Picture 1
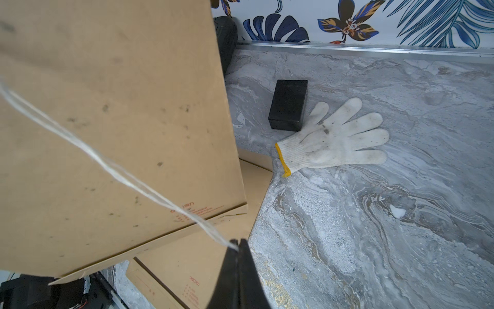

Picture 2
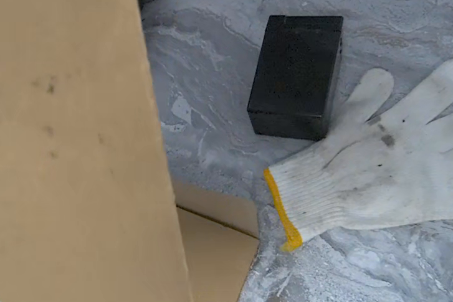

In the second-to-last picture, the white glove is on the right.
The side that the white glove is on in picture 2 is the right.
